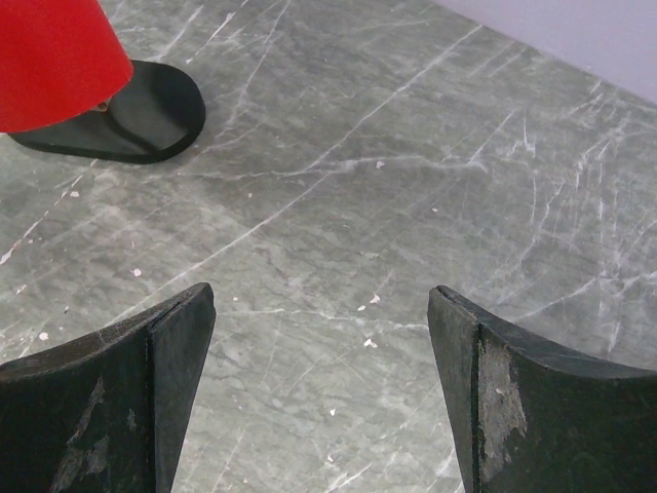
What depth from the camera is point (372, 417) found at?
34.7 centimetres

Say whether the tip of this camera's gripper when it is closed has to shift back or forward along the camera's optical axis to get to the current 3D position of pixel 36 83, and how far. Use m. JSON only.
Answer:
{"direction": "forward", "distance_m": 0.025}

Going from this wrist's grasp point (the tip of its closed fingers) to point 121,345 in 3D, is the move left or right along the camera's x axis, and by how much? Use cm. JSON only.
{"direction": "left", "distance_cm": 4.3}

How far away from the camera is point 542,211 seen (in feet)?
1.393

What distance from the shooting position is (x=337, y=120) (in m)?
0.452

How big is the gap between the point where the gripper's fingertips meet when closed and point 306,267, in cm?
24.3

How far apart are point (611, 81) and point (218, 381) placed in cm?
56.2

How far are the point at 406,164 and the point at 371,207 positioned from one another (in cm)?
6.5

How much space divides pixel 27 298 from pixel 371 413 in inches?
13.02

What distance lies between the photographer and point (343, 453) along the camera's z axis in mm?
337

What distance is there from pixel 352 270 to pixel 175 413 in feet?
0.942

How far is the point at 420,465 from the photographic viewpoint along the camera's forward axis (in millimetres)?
336

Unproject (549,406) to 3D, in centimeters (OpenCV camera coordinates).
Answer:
(3.7, 2.9, 7.0)

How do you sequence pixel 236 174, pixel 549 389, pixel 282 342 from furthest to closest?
pixel 236 174 → pixel 282 342 → pixel 549 389

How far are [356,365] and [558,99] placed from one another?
39.3cm

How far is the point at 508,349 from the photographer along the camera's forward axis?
3.40 inches

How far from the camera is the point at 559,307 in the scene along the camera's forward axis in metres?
0.389

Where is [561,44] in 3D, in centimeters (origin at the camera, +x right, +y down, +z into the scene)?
(27.4, -24.2, 48.6)

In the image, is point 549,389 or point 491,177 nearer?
point 549,389

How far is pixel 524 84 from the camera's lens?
1.584ft

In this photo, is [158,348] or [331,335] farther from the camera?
[331,335]

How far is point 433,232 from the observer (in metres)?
0.410

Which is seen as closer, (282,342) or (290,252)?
(282,342)

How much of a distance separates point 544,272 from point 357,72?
0.305m

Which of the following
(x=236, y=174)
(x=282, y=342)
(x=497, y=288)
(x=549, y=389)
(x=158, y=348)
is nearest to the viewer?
(x=549, y=389)

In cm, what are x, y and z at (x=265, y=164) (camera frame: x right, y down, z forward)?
(-7.5, -8.3, 42.8)

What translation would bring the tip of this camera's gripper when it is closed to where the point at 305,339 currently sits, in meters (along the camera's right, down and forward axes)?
(-0.025, 0.070, 0.218)
